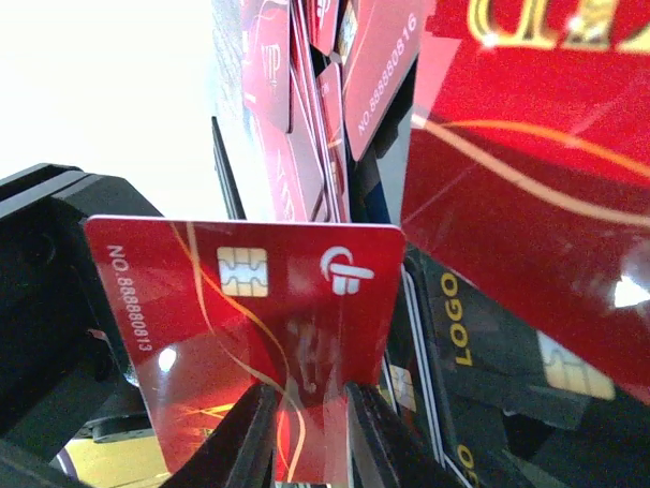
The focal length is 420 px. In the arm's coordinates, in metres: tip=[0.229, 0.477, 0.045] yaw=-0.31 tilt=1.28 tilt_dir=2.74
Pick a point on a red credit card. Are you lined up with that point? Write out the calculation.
Red credit card: at (224, 306)
Where the gripper would land if lowered vertically: (324, 405)
Offset right in the picture ≈ 0.001 m
Offset up in the picture ≈ 0.030 m
Picture right, in the arm's axes = (cos(yaw), sin(yaw)) = (cos(-0.31), sin(-0.31)) = (0.952, -0.305)
Picture up, in the arm's axes = (-sin(yaw), cos(yaw)) = (0.305, 0.952)
Move = offset right × picture right + offset up × picture up = 0.001 × (0.952, -0.305) + 0.030 × (0.305, 0.952) = (0.010, 0.028) m
Target = tip + move = (0.229, 0.477) + (0.010, 0.028) = (0.239, 0.505) m
Length of the move = √(0.010² + 0.028²) = 0.030 m
Lined up (within 0.02 m)? 0.030 ≥ 0.02, so no
